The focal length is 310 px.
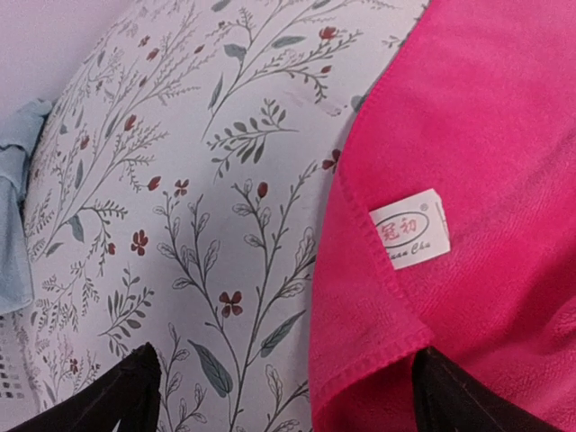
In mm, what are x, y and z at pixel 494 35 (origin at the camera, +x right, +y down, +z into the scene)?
(109, -92, 116)

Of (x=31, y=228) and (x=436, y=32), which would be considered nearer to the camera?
(x=436, y=32)

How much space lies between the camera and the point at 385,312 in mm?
100

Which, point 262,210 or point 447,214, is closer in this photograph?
point 447,214

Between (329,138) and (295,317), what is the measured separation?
0.084 metres

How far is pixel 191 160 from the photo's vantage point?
0.177 meters

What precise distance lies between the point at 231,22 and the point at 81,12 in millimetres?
288

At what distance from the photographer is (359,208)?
12.0 cm

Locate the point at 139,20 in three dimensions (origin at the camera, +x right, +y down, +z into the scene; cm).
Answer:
(-17.1, -22.4, 28.3)

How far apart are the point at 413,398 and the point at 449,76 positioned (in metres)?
0.139

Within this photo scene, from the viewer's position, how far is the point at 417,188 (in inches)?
4.64

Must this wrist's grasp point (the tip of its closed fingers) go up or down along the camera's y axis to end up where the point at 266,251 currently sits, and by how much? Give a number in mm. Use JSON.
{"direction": "up", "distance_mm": 33}

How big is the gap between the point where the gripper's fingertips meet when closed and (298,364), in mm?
31

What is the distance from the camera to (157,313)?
15.9 cm

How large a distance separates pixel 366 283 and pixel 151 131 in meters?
0.179

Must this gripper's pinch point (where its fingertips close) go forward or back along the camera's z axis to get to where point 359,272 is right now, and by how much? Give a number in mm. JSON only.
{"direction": "forward", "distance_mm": 18}

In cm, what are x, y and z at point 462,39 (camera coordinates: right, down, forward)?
(9.2, -9.0, 12.4)

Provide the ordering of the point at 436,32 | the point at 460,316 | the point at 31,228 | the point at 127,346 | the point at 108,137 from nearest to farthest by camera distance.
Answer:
the point at 460,316 → the point at 436,32 → the point at 127,346 → the point at 108,137 → the point at 31,228

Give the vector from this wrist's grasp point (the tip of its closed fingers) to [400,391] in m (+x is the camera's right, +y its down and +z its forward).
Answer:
(0.044, 0.017, 0.005)

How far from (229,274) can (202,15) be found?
0.221 metres

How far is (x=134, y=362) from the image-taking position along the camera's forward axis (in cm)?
7.8

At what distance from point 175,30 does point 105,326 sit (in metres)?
0.252

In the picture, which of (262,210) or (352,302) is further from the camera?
(262,210)

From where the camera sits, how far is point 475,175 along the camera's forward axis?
109 millimetres

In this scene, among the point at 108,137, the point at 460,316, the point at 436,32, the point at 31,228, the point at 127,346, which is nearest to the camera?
the point at 460,316

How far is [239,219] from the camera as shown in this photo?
15.2 cm

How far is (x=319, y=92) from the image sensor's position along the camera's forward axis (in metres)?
0.153
